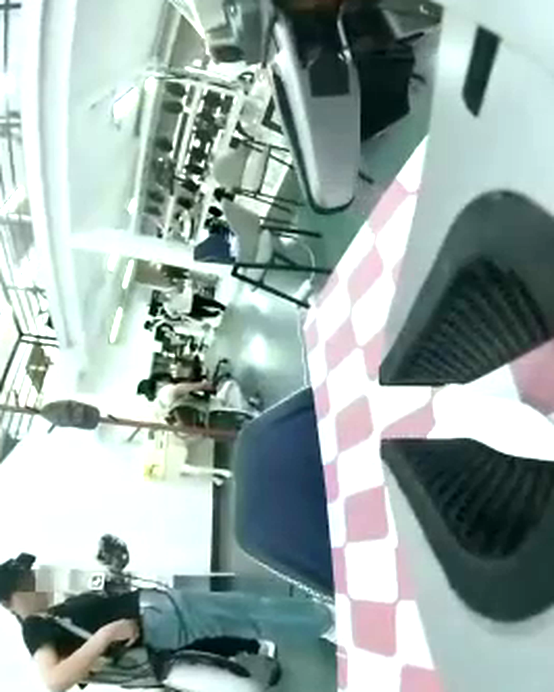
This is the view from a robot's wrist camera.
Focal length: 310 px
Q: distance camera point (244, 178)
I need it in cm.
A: 297 centimeters, roughly.
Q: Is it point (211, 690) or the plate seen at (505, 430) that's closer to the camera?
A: Going with the plate seen at (505, 430).
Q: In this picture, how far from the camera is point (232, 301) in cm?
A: 471 centimeters from the camera.
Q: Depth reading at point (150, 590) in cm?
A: The camera is 93 centimeters from point (150, 590).
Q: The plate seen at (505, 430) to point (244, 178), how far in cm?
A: About 324 centimeters apart.
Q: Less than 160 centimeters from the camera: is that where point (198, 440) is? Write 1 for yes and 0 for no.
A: 0
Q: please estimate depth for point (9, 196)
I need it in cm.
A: Close to 335 centimeters.
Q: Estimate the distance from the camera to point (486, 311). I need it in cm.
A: The camera is 8 centimeters from point (486, 311).
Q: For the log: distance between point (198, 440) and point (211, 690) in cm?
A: Estimated: 266 centimeters.
